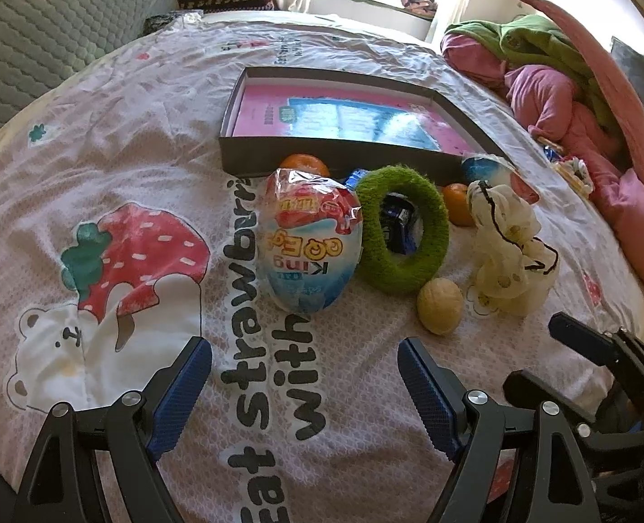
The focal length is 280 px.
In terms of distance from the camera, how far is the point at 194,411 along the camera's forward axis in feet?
0.351

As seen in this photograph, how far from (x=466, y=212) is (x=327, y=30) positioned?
32.80 inches

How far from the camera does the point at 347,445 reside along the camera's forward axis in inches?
4.39

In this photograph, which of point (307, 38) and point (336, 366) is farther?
point (307, 38)

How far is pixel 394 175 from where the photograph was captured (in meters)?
0.163

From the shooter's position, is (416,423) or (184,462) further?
(416,423)

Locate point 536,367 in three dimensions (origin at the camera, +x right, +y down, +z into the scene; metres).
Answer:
(0.153, 0.073, 0.143)

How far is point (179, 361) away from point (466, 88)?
0.782 meters

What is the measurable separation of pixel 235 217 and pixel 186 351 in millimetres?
103

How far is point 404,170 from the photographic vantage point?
16.7cm

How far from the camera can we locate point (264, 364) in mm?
127

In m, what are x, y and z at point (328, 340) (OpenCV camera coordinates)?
(0.004, 0.043, 0.147)

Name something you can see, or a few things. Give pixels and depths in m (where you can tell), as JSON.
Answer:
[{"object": "tan ball", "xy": [440, 305], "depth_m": 0.147}, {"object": "green fuzzy ring", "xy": [402, 237]}, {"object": "wrapped egg toy", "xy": [306, 249], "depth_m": 0.126}, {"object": "shallow grey box", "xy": [266, 156], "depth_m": 0.203}, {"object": "cream drawstring pouch", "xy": [511, 253], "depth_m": 0.135}]

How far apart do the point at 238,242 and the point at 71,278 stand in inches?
4.80

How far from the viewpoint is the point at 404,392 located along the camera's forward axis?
131 millimetres

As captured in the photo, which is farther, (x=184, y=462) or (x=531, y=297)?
(x=531, y=297)

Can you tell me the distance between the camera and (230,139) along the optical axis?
0.611 feet

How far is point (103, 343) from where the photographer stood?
11.6 centimetres
